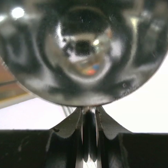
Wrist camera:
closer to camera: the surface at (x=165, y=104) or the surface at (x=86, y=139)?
The surface at (x=86, y=139)
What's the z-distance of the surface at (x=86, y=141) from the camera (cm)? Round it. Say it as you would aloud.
Ten centimetres
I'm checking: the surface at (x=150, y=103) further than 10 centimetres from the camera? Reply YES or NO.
YES
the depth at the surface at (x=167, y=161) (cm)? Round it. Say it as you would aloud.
Three centimetres
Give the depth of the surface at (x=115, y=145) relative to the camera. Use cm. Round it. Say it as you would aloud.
Four centimetres
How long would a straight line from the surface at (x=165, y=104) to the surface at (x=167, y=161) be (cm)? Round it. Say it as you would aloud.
Thirty centimetres
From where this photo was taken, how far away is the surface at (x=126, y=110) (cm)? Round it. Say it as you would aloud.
Thirty-eight centimetres
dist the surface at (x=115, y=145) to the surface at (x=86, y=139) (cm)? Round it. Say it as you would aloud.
Six centimetres
